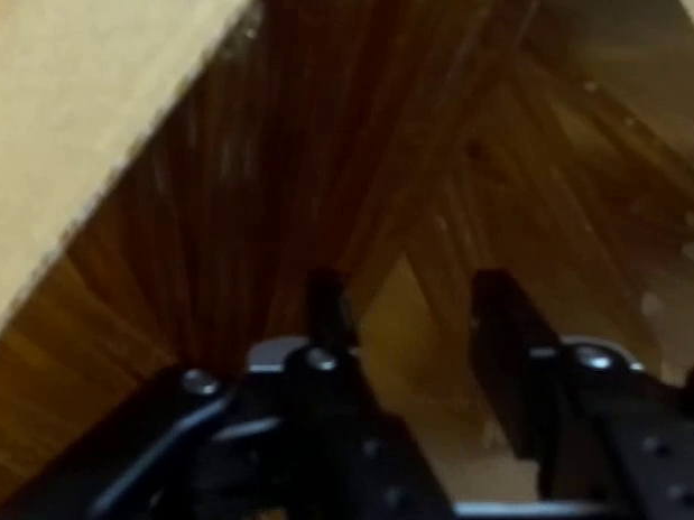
<question>Check whether the distance from the camera to point (267, 364) is below 32 centimetres.</question>
<answer>yes</answer>
<question>Does point (388, 365) sit beyond the 40 centimetres mark from the camera?</question>
<answer>no</answer>
<question>I need the actual distance from point (219, 464) to point (388, 365), not the on-screen one. No need to be exact. Write numbers in words.</question>
<answer>twelve centimetres</answer>
